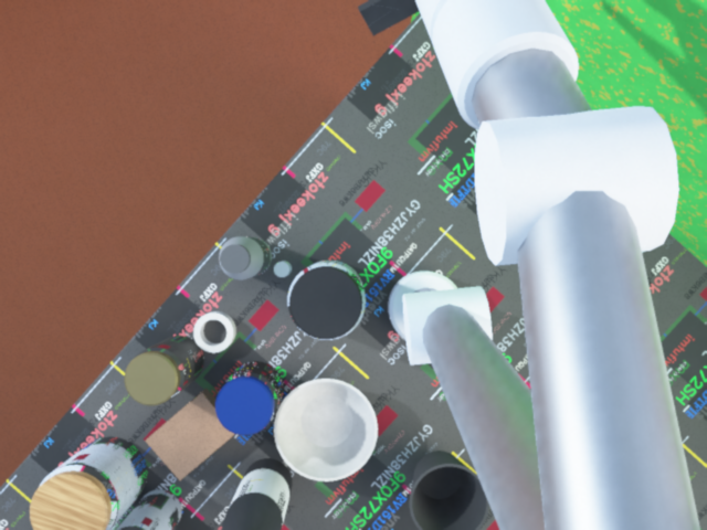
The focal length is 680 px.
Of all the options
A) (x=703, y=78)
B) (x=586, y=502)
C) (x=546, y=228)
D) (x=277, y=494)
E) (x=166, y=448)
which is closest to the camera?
(x=586, y=502)

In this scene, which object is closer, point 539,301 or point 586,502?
point 586,502

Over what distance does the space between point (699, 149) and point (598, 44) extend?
0.429 feet

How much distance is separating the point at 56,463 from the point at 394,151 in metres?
0.561

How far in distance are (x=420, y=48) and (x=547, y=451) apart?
2.175 feet

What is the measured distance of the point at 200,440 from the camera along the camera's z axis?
2.661 ft

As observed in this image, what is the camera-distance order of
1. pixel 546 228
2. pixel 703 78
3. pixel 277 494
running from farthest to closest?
pixel 277 494 → pixel 703 78 → pixel 546 228

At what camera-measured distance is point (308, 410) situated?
83.2 centimetres

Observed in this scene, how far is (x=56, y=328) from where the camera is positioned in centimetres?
176.4

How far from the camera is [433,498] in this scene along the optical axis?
2.738ft

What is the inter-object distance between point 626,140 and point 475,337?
0.797ft

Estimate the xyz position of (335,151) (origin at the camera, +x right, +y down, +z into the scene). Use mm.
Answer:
(-22, -137, 827)

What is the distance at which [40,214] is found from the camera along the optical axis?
1.756 metres

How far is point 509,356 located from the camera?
0.834 m

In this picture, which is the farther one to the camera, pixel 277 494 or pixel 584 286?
pixel 277 494

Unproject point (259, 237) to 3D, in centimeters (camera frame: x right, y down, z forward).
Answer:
(-11.4, -3.3, 83.0)

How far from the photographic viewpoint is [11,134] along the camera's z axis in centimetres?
174.9

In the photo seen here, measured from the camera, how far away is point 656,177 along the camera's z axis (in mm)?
284

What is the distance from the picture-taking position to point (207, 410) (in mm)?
810

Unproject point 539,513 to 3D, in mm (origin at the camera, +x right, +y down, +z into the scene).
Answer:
(74, 99, 273)

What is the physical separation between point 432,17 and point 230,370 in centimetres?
55.6

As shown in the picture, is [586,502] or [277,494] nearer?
[586,502]

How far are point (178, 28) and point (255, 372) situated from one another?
4.146 ft
